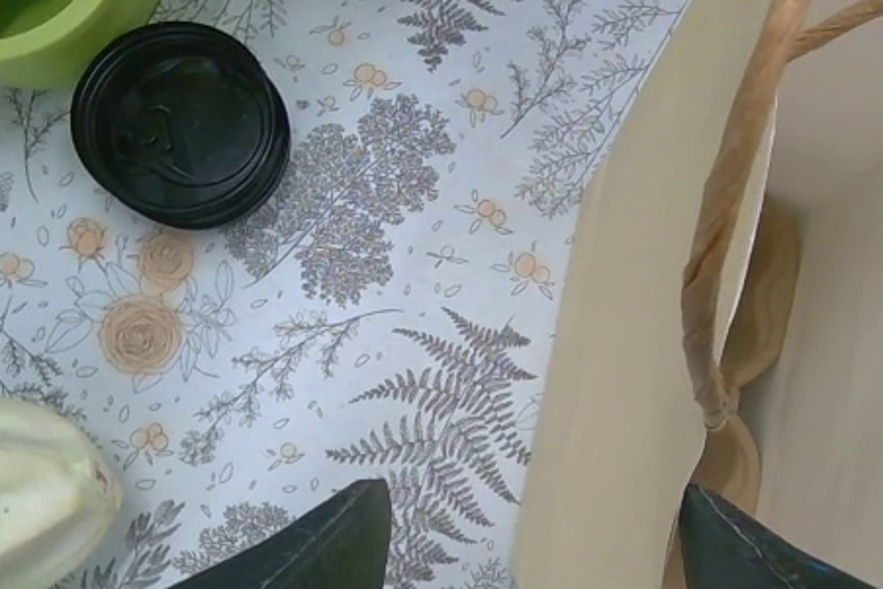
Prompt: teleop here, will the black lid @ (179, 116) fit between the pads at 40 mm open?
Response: no

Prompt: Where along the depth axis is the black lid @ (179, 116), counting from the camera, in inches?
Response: 14.3 in

